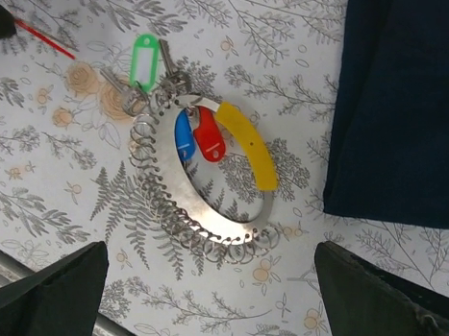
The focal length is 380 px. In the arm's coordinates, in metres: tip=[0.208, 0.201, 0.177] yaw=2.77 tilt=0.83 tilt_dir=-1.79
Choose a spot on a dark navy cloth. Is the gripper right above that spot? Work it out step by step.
Dark navy cloth: at (425, 139)
Going straight down, the gripper lands at: (249, 213)
Error right in the image: about 0.124 m
Error up in the image: about 0.056 m
Image right, in the arm's axes = (cos(yaw), sin(yaw)) = (cos(2.77), sin(2.77)) = (-0.932, 0.363)
Image up, in the arm's axes = (-sin(yaw), cos(yaw)) = (-0.363, -0.932)
Move = error right * image right + error up * image up = 0.124 * (-0.932, 0.363) + 0.056 * (-0.363, -0.932) = (-0.136, -0.007) m
Goal = tip + move = (0.208, 0.201) + (-0.136, -0.007) = (0.072, 0.194) m
Length of the move = sqrt((-0.136)^2 + (-0.007)^2) = 0.136 m
Lined up (within 0.02 m)? 0.136 >= 0.02, so no
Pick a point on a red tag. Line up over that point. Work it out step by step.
Red tag: at (209, 139)
Going straight down, the gripper lands at: (249, 213)
Error right in the image: about -0.033 m
Error up in the image: about 0.061 m
Image right, in the arm's axes = (cos(yaw), sin(yaw)) = (cos(2.77), sin(2.77)) = (-0.932, 0.363)
Image up, in the arm's axes = (-sin(yaw), cos(yaw)) = (-0.363, -0.932)
Move = error right * image right + error up * image up = -0.033 * (-0.932, 0.363) + 0.061 * (-0.363, -0.932) = (0.009, -0.069) m
Goal = tip + move = (0.208, 0.201) + (0.009, -0.069) = (0.217, 0.132) m
Length of the move = sqrt(0.009^2 + (-0.069)^2) = 0.070 m
Already lined up (within 0.02 m)? 0.070 >= 0.02, so no
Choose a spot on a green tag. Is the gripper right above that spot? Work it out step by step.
Green tag: at (145, 54)
Going straight down, the gripper lands at: (249, 213)
Error right in the image: about -0.088 m
Error up in the image: about 0.137 m
Image right, in the arm's axes = (cos(yaw), sin(yaw)) = (cos(2.77), sin(2.77)) = (-0.932, 0.363)
Image up, in the arm's axes = (-sin(yaw), cos(yaw)) = (-0.363, -0.932)
Move = error right * image right + error up * image up = -0.088 * (-0.932, 0.363) + 0.137 * (-0.363, -0.932) = (0.032, -0.160) m
Goal = tip + move = (0.208, 0.201) + (0.032, -0.160) = (0.240, 0.041) m
Length of the move = sqrt(0.032^2 + (-0.160)^2) = 0.163 m
Lined up (within 0.02 m)? 0.163 >= 0.02, so no
